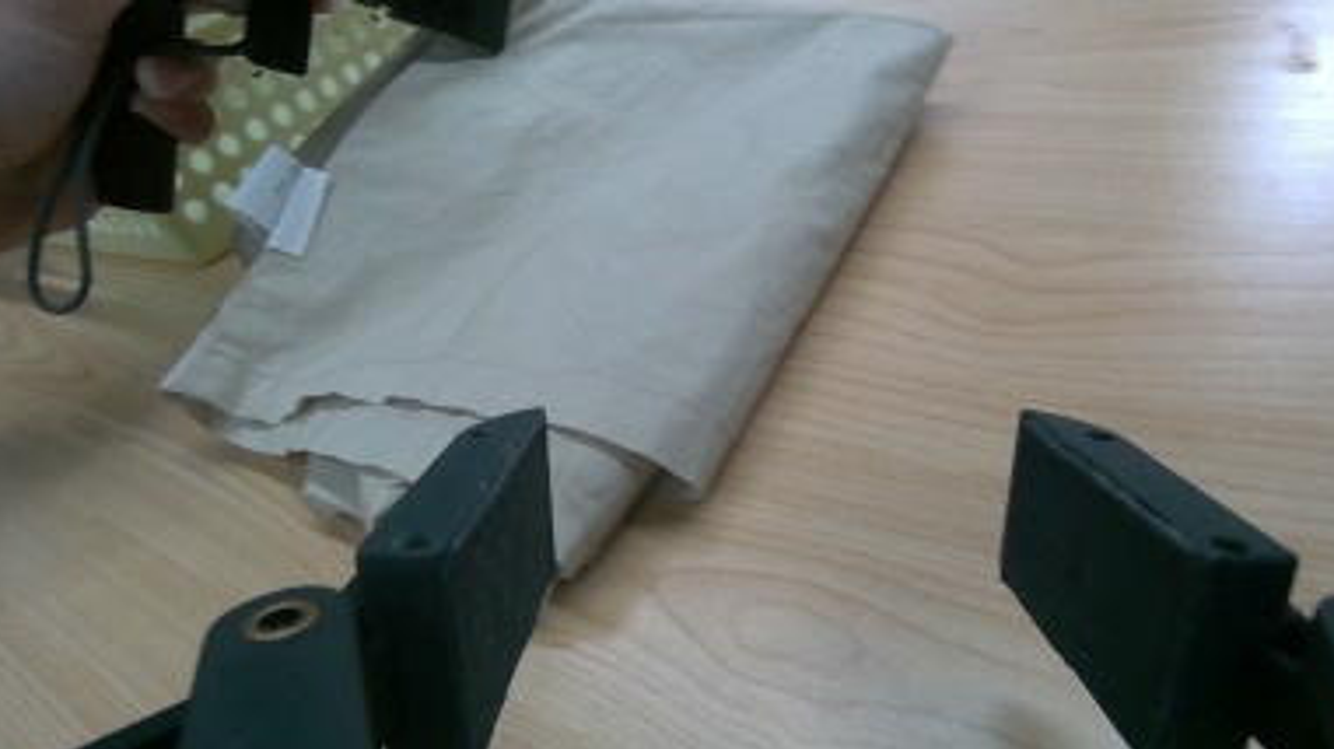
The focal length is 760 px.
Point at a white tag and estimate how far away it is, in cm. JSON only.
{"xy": [278, 194], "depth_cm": 24.3}
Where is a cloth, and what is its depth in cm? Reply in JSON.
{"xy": [603, 187], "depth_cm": 24.1}
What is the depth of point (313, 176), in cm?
25.0
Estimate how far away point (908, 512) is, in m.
0.153
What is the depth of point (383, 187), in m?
0.256
